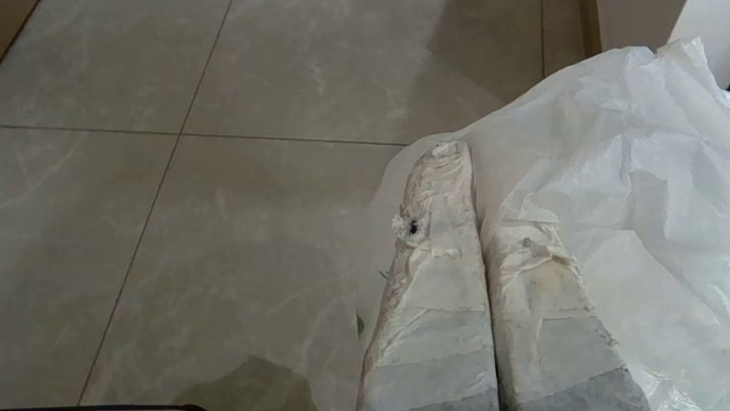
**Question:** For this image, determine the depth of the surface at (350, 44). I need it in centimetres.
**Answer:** 101.2 centimetres.

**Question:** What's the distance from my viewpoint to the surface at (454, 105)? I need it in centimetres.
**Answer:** 91.3 centimetres.

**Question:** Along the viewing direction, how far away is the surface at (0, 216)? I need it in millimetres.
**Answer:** 928 millimetres.

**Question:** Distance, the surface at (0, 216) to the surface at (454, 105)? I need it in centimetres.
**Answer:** 75.0 centimetres.

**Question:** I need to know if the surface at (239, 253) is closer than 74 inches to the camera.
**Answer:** Yes.

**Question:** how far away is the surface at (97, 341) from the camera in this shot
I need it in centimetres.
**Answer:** 80.3 centimetres.

